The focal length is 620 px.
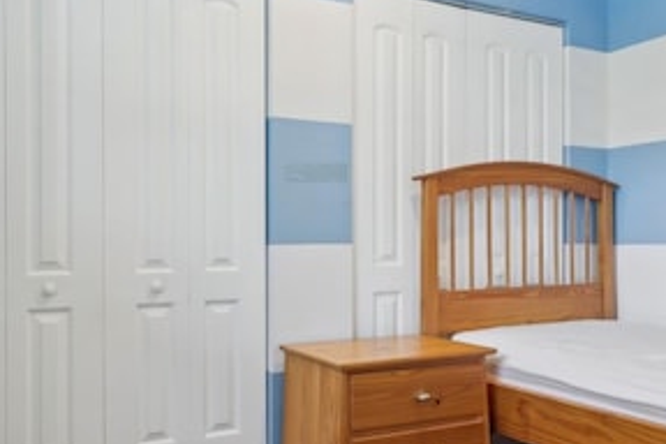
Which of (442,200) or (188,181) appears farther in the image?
(442,200)

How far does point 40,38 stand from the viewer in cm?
200

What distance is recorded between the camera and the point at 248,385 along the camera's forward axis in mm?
2294

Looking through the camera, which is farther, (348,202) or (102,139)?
(348,202)

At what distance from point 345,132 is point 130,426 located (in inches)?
53.4

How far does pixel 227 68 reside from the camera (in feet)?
7.60

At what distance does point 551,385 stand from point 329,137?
4.00 ft

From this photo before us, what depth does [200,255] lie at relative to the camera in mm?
2232

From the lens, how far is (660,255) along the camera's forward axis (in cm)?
300

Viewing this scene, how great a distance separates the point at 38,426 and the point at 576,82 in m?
2.85

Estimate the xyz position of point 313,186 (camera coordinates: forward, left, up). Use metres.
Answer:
(2.44, 0.08, 0.13)

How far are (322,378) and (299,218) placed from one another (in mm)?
641

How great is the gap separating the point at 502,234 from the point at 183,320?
1504 millimetres

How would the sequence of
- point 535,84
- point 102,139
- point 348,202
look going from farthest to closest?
point 535,84
point 348,202
point 102,139

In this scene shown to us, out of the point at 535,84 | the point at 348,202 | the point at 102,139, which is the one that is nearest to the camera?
the point at 102,139

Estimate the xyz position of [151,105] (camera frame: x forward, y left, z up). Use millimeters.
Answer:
(2174, 635, 402)

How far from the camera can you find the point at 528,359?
7.27ft

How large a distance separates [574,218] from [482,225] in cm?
61

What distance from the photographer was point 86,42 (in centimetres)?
207

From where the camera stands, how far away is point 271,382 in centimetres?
233

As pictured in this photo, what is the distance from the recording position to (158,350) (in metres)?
2.15

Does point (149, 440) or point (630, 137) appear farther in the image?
point (630, 137)

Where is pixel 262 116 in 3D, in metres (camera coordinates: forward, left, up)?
(2.38, 0.27, 0.39)
